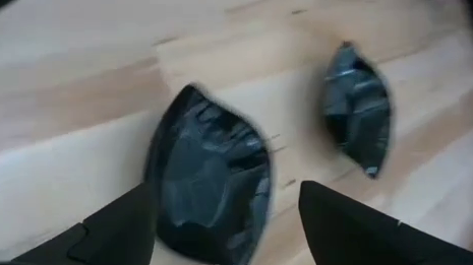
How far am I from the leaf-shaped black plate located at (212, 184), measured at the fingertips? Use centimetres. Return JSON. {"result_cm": 7.6}
